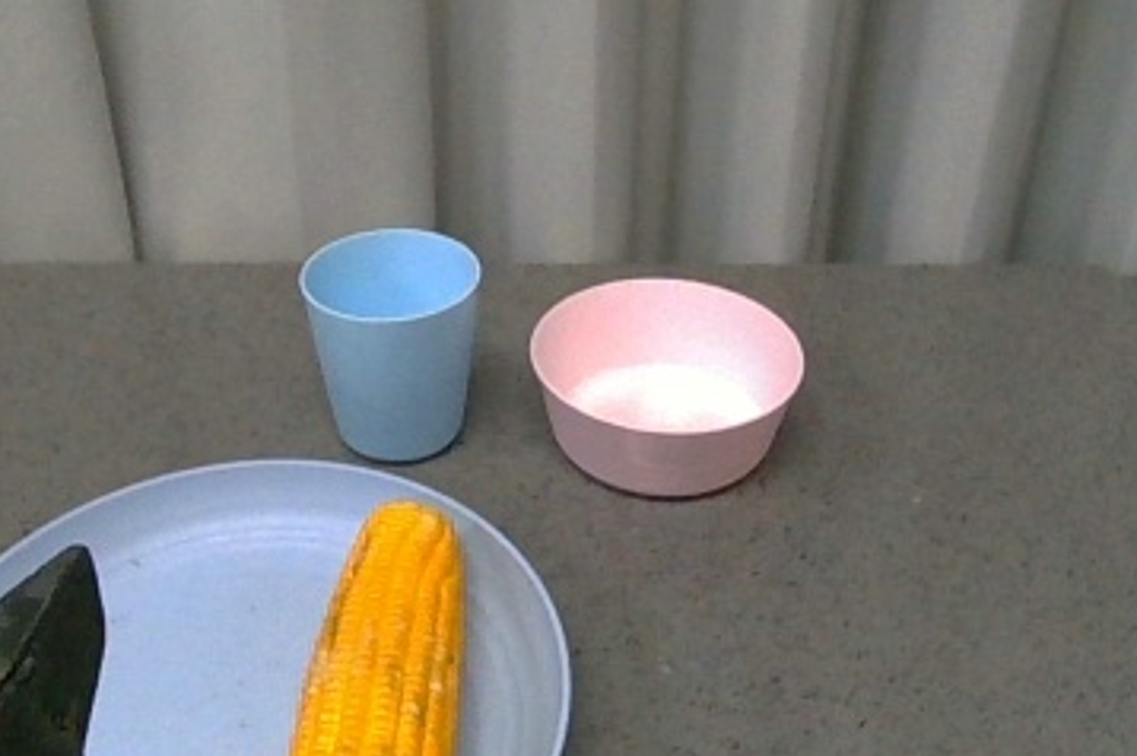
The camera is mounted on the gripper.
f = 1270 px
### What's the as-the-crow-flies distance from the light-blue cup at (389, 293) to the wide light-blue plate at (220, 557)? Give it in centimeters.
~14.4 centimeters

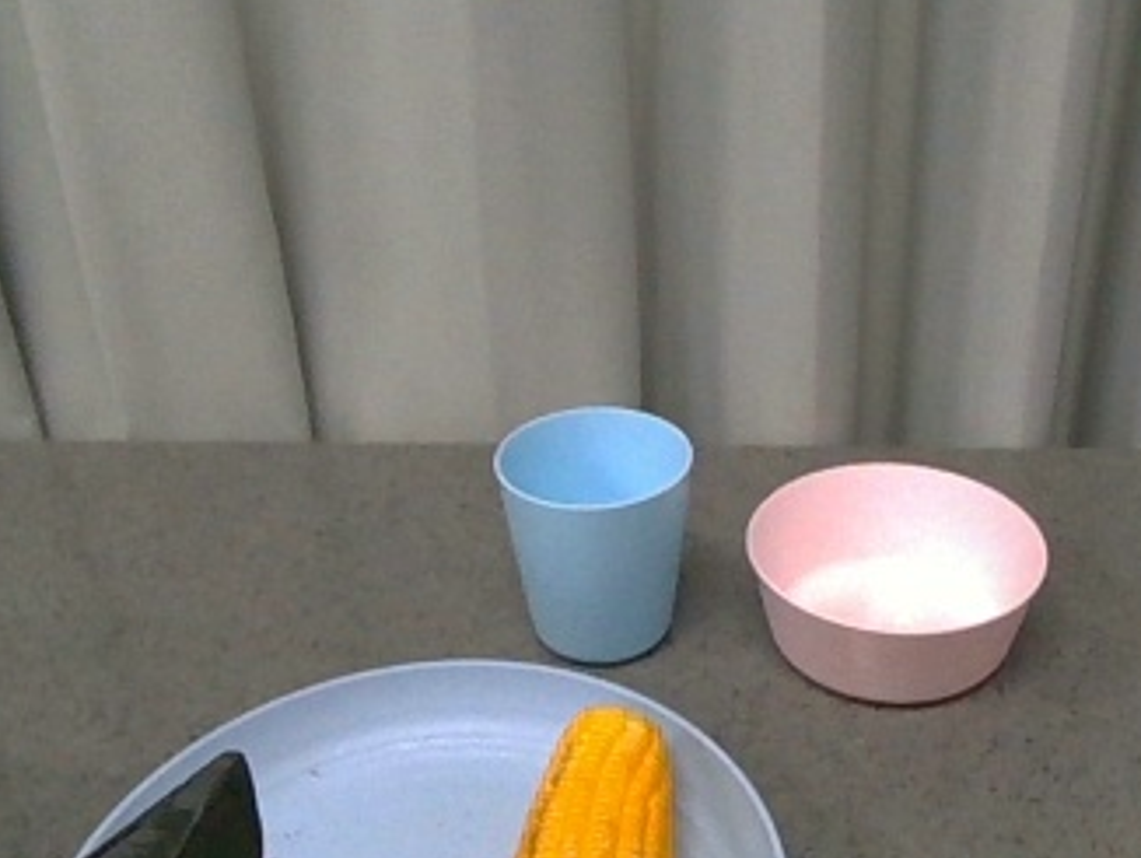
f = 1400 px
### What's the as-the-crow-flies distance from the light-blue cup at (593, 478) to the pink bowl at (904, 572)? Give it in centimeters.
~14.2 centimeters

